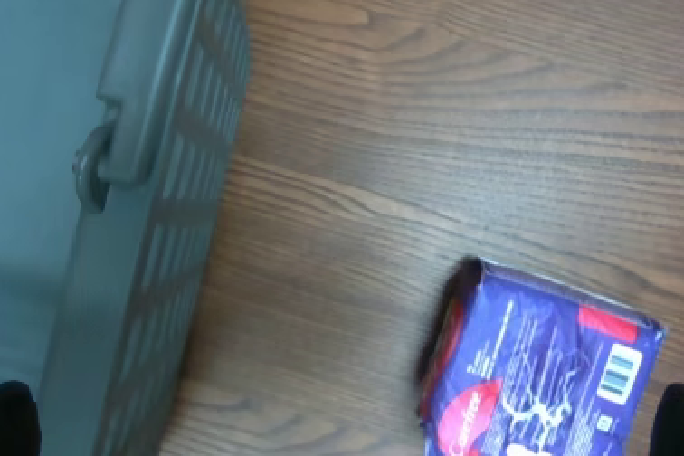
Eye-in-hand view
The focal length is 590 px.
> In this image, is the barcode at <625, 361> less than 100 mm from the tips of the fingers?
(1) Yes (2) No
2
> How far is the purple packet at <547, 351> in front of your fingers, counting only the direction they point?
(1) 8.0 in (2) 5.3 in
1
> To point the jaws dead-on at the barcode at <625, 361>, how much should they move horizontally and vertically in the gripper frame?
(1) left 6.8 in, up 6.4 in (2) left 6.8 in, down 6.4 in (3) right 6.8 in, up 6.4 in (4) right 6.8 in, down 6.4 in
4
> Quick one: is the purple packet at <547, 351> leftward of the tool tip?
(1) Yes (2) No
2
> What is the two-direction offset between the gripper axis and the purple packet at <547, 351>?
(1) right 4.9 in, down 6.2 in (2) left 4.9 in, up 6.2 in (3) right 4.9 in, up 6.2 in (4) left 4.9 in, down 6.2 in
1
